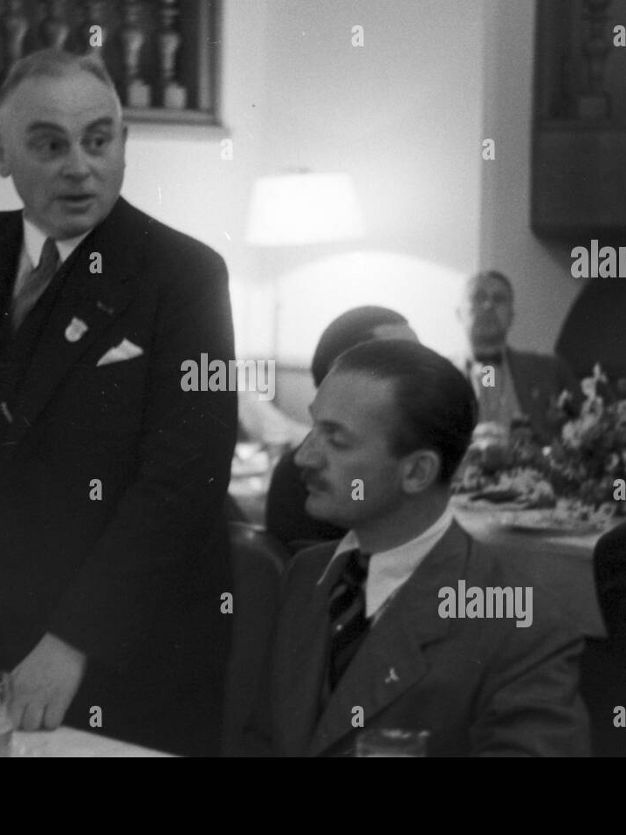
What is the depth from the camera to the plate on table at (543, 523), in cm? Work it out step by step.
Opposite edges: (495, 522), (607, 523)
Actual size across the view ≈ 19.6 cm
Apparent size = sqrt((607 - 495)^2 + (523 - 522)^2) = 112 px
Focal length ≈ 1260 px
Distance from the camera = focal length * actual size / apparent size = 1260 * 19.6 / 112 = 220.5 cm
